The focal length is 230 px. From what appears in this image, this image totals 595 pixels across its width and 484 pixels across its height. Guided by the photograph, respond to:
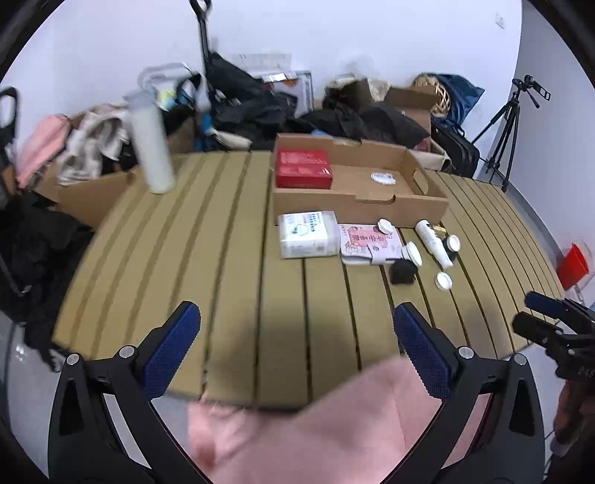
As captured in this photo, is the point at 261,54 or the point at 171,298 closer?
the point at 171,298

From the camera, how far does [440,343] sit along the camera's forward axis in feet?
0.219

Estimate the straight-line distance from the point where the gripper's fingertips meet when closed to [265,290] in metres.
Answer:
0.164

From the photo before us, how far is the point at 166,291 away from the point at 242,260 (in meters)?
0.118

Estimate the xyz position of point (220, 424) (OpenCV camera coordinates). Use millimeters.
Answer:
(-78, 194, 171)

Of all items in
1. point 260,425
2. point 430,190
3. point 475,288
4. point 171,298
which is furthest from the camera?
point 430,190

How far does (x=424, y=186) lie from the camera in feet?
1.373

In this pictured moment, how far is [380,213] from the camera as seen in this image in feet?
1.150

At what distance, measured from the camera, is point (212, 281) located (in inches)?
11.37

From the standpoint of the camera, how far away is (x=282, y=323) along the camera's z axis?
258mm

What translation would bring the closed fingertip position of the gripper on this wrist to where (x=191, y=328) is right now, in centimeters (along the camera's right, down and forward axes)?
(-4.8, 0.8, -3.7)

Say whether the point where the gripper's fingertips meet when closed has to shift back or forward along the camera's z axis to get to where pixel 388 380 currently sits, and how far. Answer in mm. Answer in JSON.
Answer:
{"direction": "forward", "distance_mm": 27}

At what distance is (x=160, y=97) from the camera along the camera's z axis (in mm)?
605

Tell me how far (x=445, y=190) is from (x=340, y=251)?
38.4 centimetres

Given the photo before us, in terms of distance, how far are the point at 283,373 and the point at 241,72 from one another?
32.97 inches

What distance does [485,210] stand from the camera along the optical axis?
45.7 cm

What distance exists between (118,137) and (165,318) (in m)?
0.545

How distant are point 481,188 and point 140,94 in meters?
0.899

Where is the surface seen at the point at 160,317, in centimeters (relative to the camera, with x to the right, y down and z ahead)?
(-17.3, 10.1, 24.6)

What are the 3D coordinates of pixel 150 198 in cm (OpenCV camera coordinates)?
(-30.0, -8.2, 40.2)

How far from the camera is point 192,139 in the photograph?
72.5cm

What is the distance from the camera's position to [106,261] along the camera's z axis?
291mm

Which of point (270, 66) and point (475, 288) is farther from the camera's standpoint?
point (270, 66)

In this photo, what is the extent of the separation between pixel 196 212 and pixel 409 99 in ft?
2.263

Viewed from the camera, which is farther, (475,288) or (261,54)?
(261,54)

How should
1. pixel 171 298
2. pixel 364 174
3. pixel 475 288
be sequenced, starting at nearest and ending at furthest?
pixel 171 298 → pixel 475 288 → pixel 364 174

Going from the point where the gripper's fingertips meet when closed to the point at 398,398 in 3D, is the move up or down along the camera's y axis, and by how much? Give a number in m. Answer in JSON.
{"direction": "down", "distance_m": 0.097}
